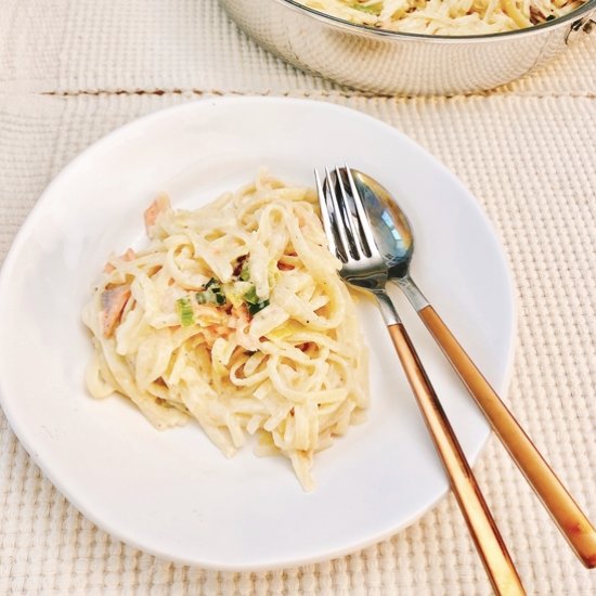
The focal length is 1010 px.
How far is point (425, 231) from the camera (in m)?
0.47
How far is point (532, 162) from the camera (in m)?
0.57
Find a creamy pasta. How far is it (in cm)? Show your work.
Location: (233, 324)
Edge pixels: (127, 250), (357, 417)
Apparent size = √((357 - 127)² + (417 - 250)²) = 284 px
True size ≈ 12.3 cm
Depth = focal length · true size / apparent size = 1010 · 12.3 / 284 = 43.7 cm
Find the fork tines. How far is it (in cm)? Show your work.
Location: (345, 216)
Edge pixels: (327, 168), (358, 259)
Apparent size = √((358 - 327)² + (259 - 168)²) = 96 px
True size ≈ 4.5 cm
Depth = focal length · true size / apparent size = 1010 · 4.5 / 96 = 47.3 cm
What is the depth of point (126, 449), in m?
0.40
